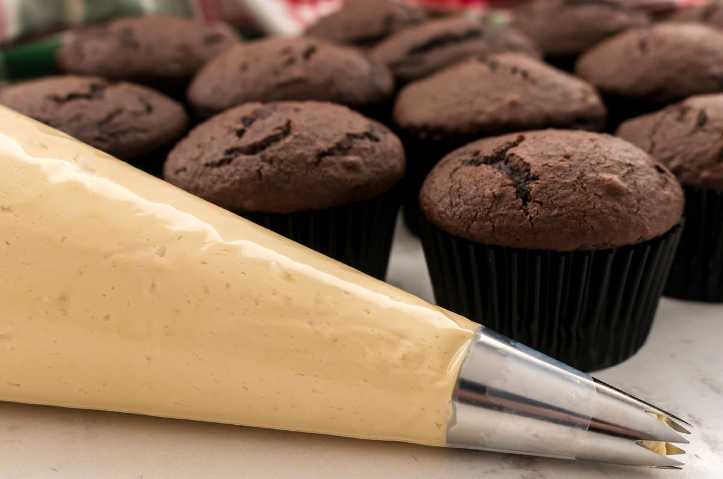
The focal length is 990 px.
Taking depth into account, what's the distance between the pleated paper liner located at (554, 294) and the dark brown cupcake crumb located at (552, 193)? Reply in plain English.
Roughly 3 centimetres in a straight line.

Taking depth into account, what's the distance between the metal piping tip located at (553, 410) and the point at (325, 353)? Reply in plain English.
Roughly 5 centimetres in a straight line.

Taking depth into account, what's the distance between the point at (242, 357) and the point at (372, 146)? Reply in plain English.
Roughly 8 centimetres in a straight line.

In this picture, how far from the camera is the dark brown cupcake crumb located at (552, 193)? Reply in plain English.
That's 25 centimetres.

For this photo, is the pleated paper liner located at (554, 294) or the metal piping tip located at (553, 410) closer to the camera? Reply in plain English.
The metal piping tip, it seems.

